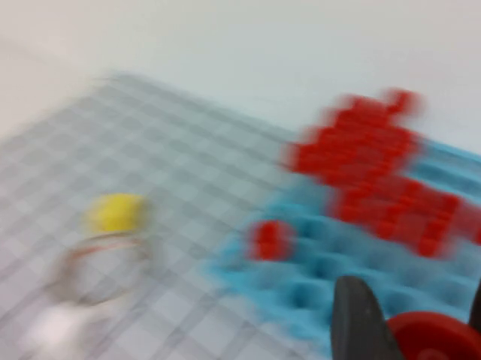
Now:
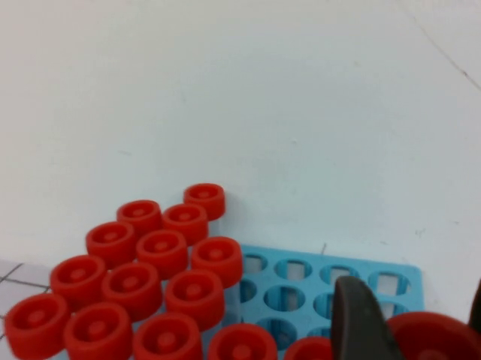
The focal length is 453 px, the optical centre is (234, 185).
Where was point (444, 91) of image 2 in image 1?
out of view
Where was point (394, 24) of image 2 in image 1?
out of view
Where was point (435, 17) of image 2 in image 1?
out of view
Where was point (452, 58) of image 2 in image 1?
out of view
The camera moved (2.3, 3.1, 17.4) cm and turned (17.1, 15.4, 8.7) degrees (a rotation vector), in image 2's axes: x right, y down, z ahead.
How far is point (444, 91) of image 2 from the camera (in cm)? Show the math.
Match in image 1: out of view, so can't triangulate
Estimated depth ≈ 25.6 cm
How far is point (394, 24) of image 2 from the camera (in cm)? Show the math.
Match in image 1: out of view, so can't triangulate
Estimated depth ≈ 24.9 cm
